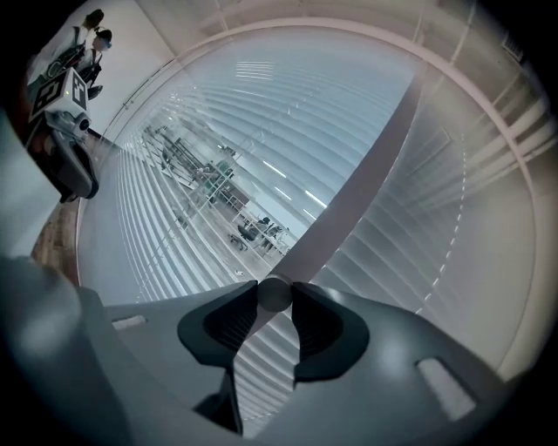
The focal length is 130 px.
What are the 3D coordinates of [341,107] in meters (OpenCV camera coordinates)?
(0.108, -0.192, 0.173)

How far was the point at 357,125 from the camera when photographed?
16.0cm

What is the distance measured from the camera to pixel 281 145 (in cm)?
17.8

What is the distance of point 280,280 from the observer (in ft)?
0.329

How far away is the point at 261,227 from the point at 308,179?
8.4 centimetres

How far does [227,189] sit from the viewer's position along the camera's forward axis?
7.23 inches

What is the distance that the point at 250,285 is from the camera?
9.2cm

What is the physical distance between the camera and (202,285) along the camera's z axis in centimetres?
16.1

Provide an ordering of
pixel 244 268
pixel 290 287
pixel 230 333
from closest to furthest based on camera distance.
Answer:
pixel 230 333, pixel 290 287, pixel 244 268

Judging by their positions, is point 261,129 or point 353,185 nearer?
point 353,185

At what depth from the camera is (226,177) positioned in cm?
18.8

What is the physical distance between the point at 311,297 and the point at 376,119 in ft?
0.880

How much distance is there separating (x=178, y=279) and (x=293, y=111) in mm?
337

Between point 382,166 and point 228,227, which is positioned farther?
point 228,227

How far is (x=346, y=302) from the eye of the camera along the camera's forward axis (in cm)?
6.3

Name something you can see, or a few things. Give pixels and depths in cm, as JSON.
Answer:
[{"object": "tilt wand", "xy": [275, 293], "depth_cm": 10.0}]

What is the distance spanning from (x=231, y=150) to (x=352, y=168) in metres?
0.186

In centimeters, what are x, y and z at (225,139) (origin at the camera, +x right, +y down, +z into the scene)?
(-9.5, -14.4, 20.7)
